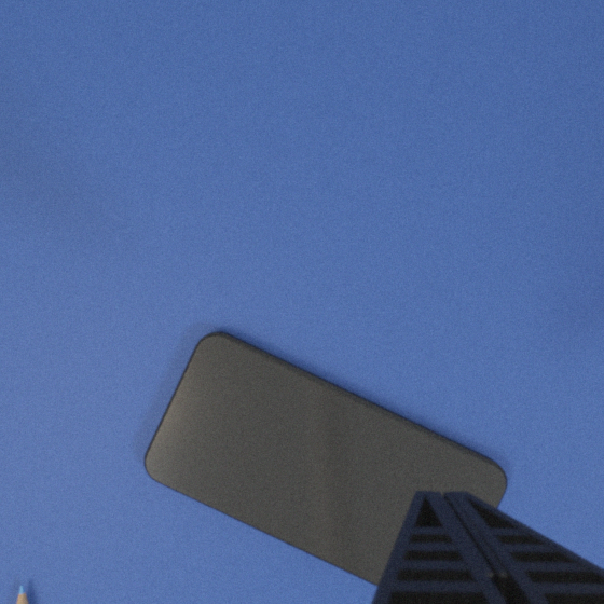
From the viewpoint of this photo, the phone at (303, 455) is 8 inches away.
The estimated distance from the point at (42, 580) to the phone at (303, 455) is 5 inches.
The point at (41, 416) is at a depth of 8 inches.
In camera coordinates, the point at (179, 291) has a depth of 8 inches.
The distance from the camera to the point at (371, 82) is 8 inches.
